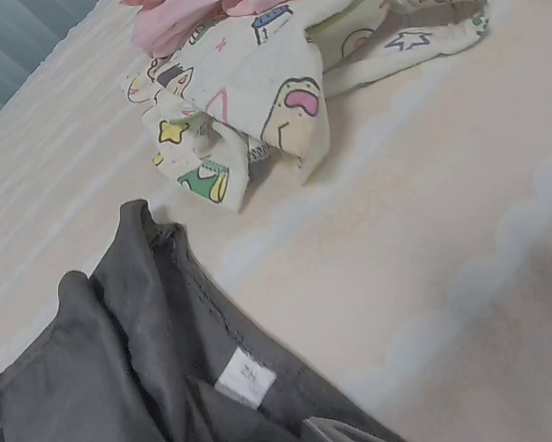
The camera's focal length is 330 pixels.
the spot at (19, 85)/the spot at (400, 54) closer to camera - the spot at (400, 54)
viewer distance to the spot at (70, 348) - 14.9 cm
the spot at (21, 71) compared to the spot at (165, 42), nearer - the spot at (165, 42)
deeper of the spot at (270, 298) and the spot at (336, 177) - the spot at (336, 177)
